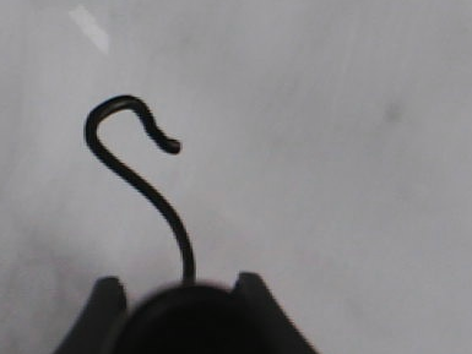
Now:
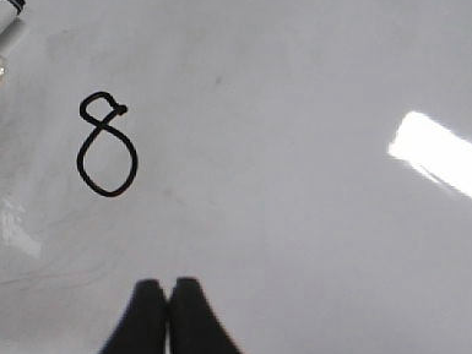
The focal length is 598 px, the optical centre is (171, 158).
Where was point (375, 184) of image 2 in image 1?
out of view
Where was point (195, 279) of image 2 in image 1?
out of view
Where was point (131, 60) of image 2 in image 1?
[196, 29]
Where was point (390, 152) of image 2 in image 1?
out of view
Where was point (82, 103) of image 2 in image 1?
[91, 118]
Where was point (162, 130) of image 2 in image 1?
[248, 211]
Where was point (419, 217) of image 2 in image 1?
out of view
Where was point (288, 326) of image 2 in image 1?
out of view
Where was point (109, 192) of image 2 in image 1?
hidden
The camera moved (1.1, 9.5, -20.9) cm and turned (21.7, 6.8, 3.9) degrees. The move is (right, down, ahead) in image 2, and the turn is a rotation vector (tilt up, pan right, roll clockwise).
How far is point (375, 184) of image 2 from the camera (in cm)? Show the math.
In image 1: out of view, so can't triangulate
Estimated depth ~ 32.2 cm
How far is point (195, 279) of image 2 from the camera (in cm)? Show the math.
In image 1: out of view, so can't triangulate
Estimated depth ~ 31.4 cm
